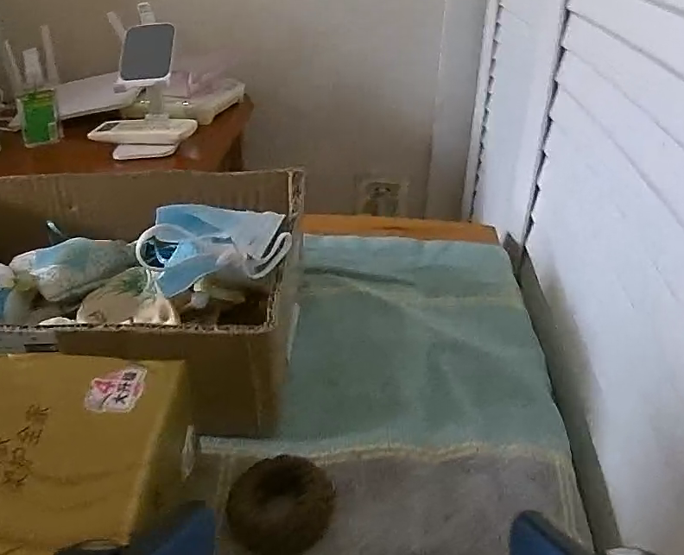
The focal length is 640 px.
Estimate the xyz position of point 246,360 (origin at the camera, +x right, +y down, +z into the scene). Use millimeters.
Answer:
(-38, 33, 255)

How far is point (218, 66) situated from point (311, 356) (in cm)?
65.3

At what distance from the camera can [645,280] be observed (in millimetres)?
253

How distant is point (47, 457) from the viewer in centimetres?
19.1

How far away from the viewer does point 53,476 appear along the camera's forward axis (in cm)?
18.4

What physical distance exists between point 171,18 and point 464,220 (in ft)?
1.775

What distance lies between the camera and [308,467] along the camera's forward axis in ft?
0.807

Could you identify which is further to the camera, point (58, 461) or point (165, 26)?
point (165, 26)

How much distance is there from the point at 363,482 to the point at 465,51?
764 millimetres

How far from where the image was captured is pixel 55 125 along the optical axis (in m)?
0.769

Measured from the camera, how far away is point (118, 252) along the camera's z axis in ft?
1.153

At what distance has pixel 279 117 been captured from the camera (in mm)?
971

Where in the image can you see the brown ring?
(281,507)

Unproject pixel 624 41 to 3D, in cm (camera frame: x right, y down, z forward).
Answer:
(13.4, -11.9, 27.9)

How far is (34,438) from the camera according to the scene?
0.648 ft

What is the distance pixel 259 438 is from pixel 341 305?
0.347 feet

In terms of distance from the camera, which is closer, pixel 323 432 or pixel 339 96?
pixel 323 432

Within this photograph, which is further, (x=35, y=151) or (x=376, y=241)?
(x=35, y=151)
